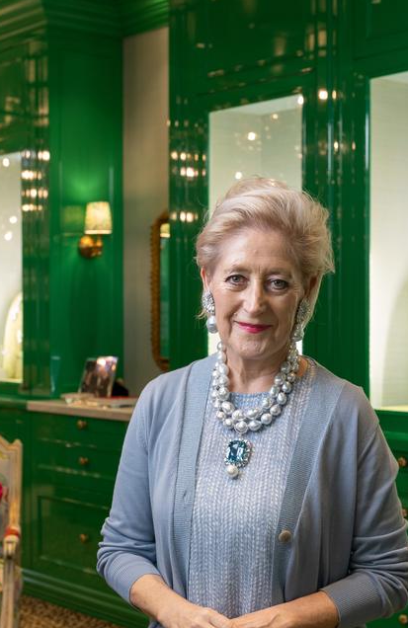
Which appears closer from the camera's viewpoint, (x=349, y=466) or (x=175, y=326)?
(x=349, y=466)

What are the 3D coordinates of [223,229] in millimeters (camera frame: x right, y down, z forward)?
(30, -128, 1623)

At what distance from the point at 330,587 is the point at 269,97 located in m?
2.87

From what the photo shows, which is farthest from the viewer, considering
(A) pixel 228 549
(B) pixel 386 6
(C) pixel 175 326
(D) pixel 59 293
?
(D) pixel 59 293

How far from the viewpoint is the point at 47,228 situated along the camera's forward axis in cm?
542

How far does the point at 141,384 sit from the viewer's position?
556 cm

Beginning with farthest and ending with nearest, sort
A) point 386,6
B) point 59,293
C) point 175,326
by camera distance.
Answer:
point 59,293
point 175,326
point 386,6

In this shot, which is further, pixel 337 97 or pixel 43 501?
pixel 43 501

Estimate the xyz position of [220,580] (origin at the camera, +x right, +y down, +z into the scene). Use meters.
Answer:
(0.02, 0.39, 1.56)

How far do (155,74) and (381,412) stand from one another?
8.10ft

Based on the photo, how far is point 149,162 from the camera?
5.52m

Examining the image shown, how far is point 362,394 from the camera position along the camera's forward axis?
64.7 inches

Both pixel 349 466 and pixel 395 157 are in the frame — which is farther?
pixel 395 157

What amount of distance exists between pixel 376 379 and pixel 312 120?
3.24 ft

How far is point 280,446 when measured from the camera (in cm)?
158

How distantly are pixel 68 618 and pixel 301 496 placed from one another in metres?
3.76

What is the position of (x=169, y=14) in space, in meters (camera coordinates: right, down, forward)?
(-0.15, -1.29, 4.61)

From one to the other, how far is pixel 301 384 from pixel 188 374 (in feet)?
0.64

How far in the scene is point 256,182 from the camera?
5.39 ft

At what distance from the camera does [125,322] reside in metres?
5.67

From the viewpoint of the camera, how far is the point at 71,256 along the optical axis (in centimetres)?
549

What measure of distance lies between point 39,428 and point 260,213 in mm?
3964

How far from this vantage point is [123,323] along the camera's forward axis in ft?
18.6
